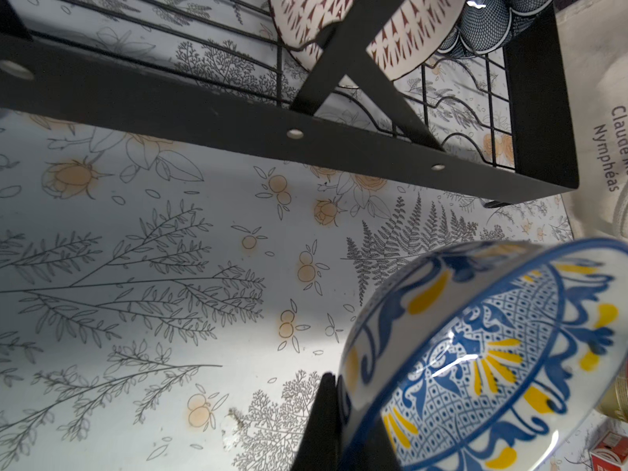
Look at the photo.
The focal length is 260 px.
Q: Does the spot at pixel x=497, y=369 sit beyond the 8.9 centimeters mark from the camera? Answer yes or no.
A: Yes.
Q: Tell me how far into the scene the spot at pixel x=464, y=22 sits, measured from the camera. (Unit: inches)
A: 9.7
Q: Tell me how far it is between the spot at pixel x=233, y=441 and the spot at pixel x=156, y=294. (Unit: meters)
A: 0.089
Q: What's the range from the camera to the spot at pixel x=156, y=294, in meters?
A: 0.152
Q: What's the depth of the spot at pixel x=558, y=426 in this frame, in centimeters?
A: 10.4
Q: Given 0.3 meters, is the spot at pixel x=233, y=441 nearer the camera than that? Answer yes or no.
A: Yes.
